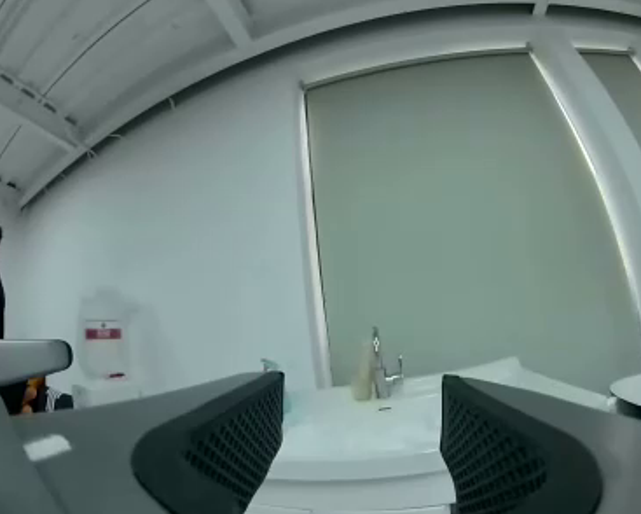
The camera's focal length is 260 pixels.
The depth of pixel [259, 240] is 47.1 inches.
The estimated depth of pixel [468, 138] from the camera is 44.1 inches.
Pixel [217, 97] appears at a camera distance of 62.0 inches.
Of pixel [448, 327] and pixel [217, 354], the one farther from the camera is pixel [217, 354].
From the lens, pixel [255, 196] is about 49.5 inches away.
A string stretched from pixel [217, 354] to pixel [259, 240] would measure 21.5 inches.
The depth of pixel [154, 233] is 57.5 inches.
